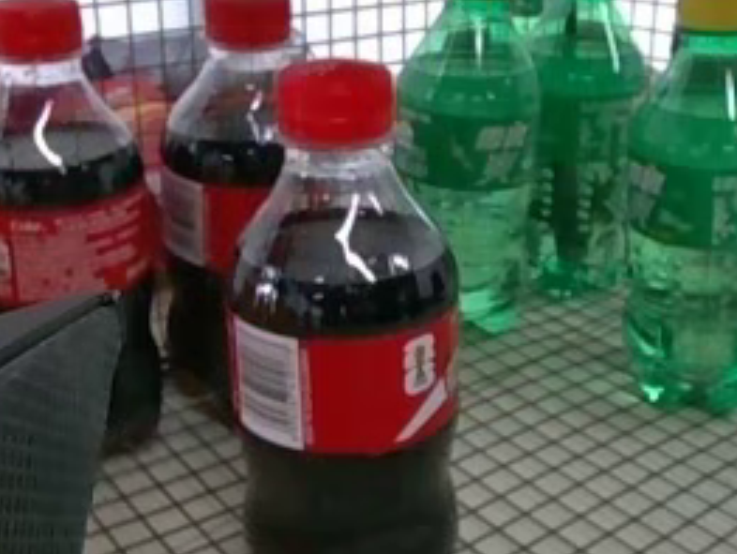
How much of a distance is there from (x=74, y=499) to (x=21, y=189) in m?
0.256

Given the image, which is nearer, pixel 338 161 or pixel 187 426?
pixel 338 161

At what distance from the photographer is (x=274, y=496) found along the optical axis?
29.0 cm

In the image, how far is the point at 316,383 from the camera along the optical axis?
10.68 inches

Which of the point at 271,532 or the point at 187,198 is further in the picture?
the point at 187,198

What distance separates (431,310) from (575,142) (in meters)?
0.218

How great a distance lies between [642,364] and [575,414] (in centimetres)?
3.2

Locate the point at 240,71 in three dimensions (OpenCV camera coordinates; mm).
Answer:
(-42, -67, 360)

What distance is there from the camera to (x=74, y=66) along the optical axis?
0.342 m

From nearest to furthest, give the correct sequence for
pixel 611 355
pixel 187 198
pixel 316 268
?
pixel 316 268 → pixel 187 198 → pixel 611 355

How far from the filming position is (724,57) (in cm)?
37.4

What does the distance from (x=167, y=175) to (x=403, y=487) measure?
143mm

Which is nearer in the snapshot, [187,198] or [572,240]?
[187,198]

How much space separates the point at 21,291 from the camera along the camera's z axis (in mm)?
338

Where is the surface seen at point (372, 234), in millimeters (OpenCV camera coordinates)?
(1, -10, 273)

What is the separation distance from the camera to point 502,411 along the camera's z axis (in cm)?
41.8

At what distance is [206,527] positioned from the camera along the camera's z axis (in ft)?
1.165

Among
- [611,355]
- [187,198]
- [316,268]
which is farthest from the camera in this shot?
[611,355]

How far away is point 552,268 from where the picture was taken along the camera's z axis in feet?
1.650

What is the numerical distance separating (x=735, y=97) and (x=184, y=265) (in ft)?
0.648

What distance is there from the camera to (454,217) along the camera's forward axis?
0.437m

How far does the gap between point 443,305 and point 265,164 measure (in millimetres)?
107

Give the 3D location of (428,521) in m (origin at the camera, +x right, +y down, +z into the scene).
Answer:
(0.016, 0.065, 0.297)
